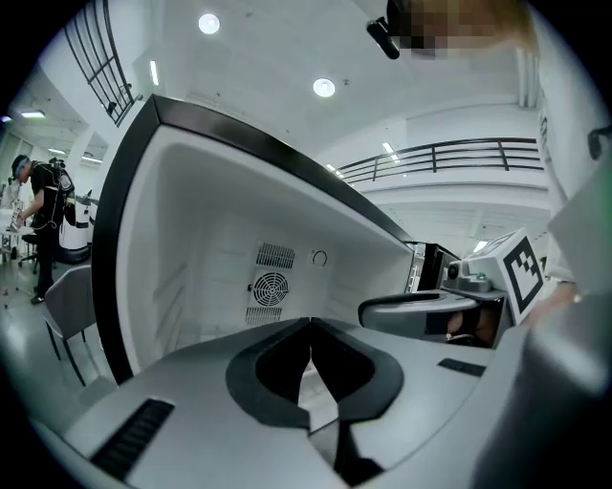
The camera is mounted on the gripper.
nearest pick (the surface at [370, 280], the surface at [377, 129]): the surface at [370, 280]
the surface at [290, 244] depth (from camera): 33.5 centimeters
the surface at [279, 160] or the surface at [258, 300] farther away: the surface at [258, 300]
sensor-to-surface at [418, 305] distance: 10.4 centimeters
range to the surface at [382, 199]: 257.6 centimeters
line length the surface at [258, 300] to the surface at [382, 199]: 294.9 centimeters
